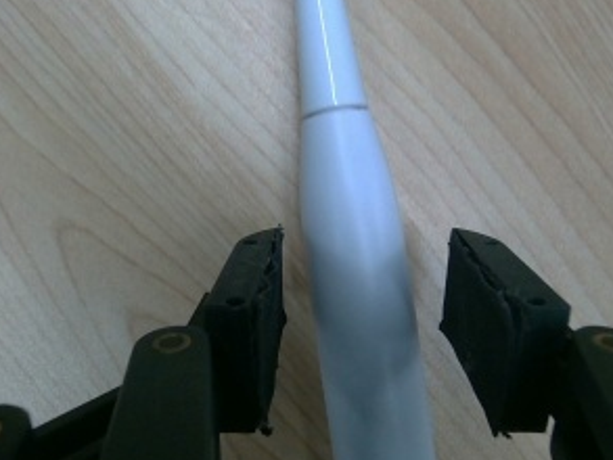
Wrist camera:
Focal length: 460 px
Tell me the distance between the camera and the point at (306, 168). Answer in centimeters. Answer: 10
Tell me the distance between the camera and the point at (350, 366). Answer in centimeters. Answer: 9
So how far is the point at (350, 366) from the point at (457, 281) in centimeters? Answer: 3
